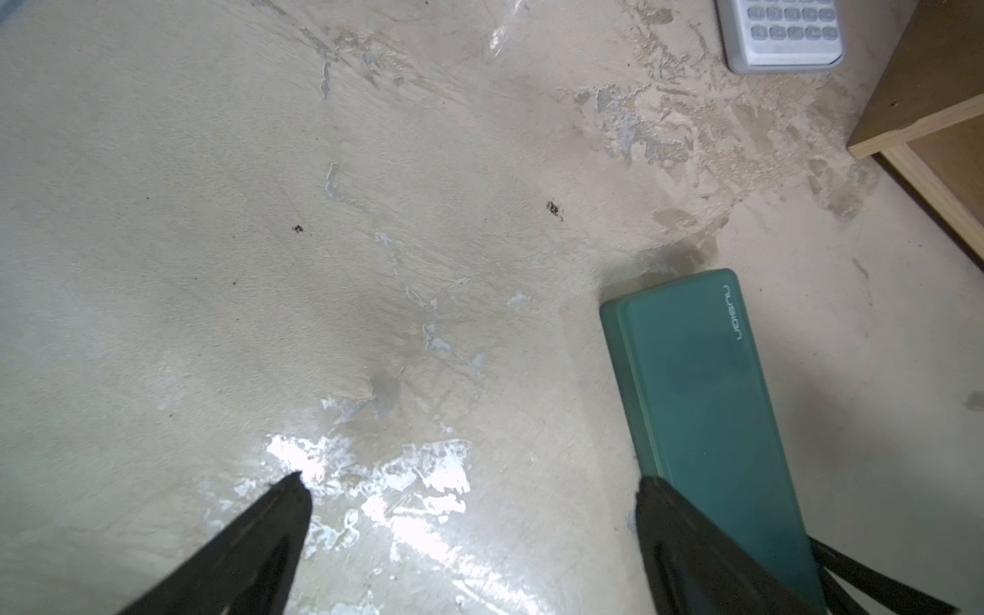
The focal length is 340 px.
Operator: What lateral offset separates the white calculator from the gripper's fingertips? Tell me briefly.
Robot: Close to 0.186 metres right.
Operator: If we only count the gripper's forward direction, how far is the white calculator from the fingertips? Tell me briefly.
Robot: The white calculator: 0.192 metres.
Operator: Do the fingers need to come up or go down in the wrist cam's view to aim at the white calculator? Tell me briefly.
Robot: Go up to aim at the white calculator.
